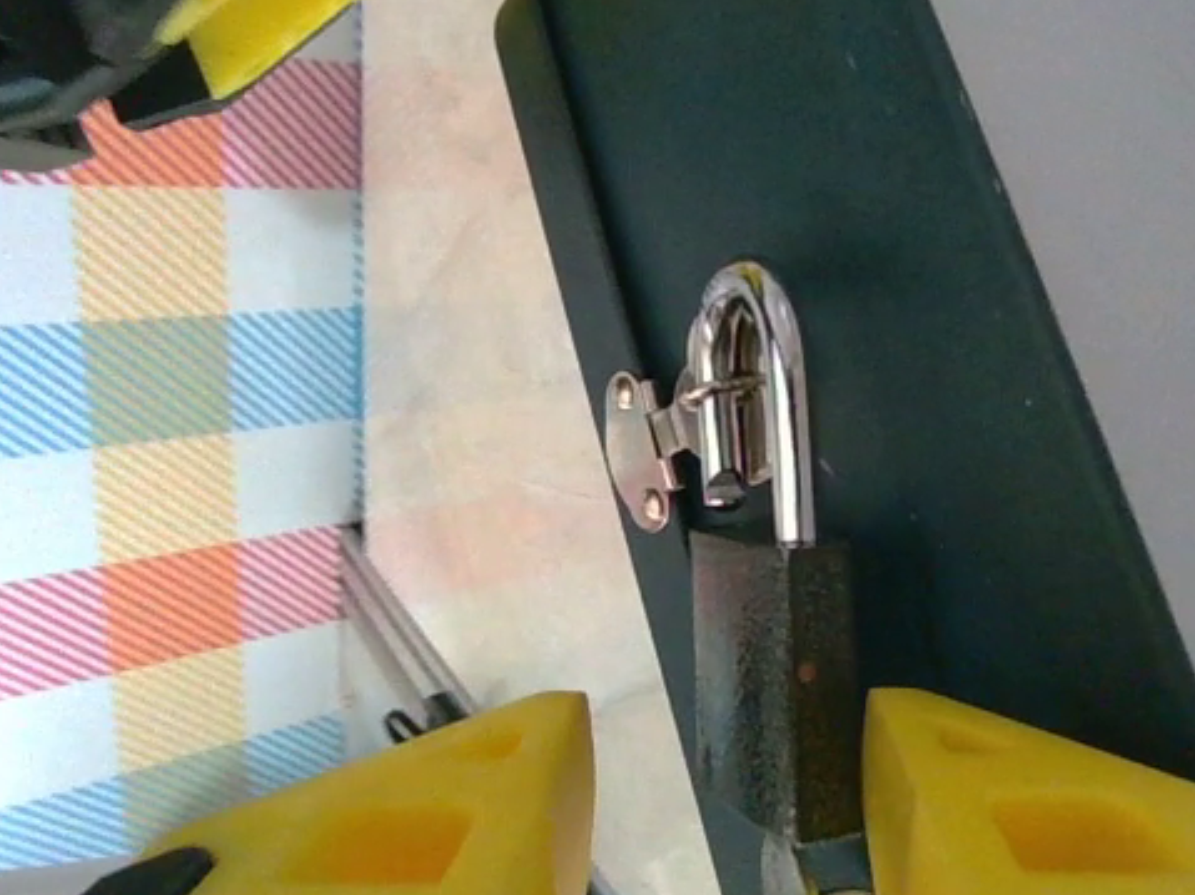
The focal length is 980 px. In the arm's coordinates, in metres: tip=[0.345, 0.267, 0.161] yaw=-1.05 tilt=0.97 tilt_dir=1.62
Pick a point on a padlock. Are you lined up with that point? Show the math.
Padlock: pixel (774, 666)
Going straight down, the gripper lands at: (764, 727)
Error right in the picture ~ 0.001 m
Error up in the picture ~ 0.006 m
Picture right, in the arm's axes = (cos(yaw), sin(yaw)) = (cos(-1.05), sin(-1.05)) = (0.498, -0.867)
Picture up, in the arm's axes = (-sin(yaw), cos(yaw)) = (0.867, 0.498)
Move = error right * picture right + error up * picture up = 0.001 * (0.498, -0.867) + 0.006 * (0.867, 0.498) = (0.006, 0.002) m
Goal = tip + move = (0.345, 0.267) + (0.006, 0.002) = (0.351, 0.269) m
Length of the move = sqrt(0.006**2 + 0.002**2) = 0.006 m
Lined up (within 0.02 m)? 0.006 < 0.02, so yes
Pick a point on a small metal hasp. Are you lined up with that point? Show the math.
Small metal hasp: pixel (654, 445)
Going straight down, the gripper lands at: (764, 727)
Error right in the picture ~ -0.037 m
Error up in the picture ~ 0.022 m
Picture right, in the arm's axes = (cos(yaw), sin(yaw)) = (cos(-1.05), sin(-1.05)) = (0.498, -0.867)
Picture up, in the arm's axes = (-sin(yaw), cos(yaw)) = (0.867, 0.498)
Move = error right * picture right + error up * picture up = -0.037 * (0.498, -0.867) + 0.022 * (0.867, 0.498) = (0.001, 0.043) m
Goal = tip + move = (0.345, 0.267) + (0.001, 0.043) = (0.346, 0.310) m
Length of the move = sqrt(0.001**2 + 0.043**2) = 0.043 m
Lined up (within 0.02 m)? 0.043 >= 0.02, so no
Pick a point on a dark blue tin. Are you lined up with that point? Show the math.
Dark blue tin: pixel (921, 148)
Going straight down, the gripper lands at: (764, 727)
Error right in the picture ~ 0.006 m
Error up in the picture ~ 0.057 m
Picture right, in the arm's axes = (cos(yaw), sin(yaw)) = (cos(-1.05), sin(-1.05)) = (0.498, -0.867)
Picture up, in the arm's axes = (-sin(yaw), cos(yaw)) = (0.867, 0.498)
Move = error right * picture right + error up * picture up = 0.006 * (0.498, -0.867) + 0.057 * (0.867, 0.498) = (0.052, 0.023) m
Goal = tip + move = (0.345, 0.267) + (0.052, 0.023) = (0.397, 0.290) m
Length of the move = sqrt(0.052**2 + 0.023**2) = 0.057 m
Lined up (within 0.02 m)? 0.057 >= 0.02, so no
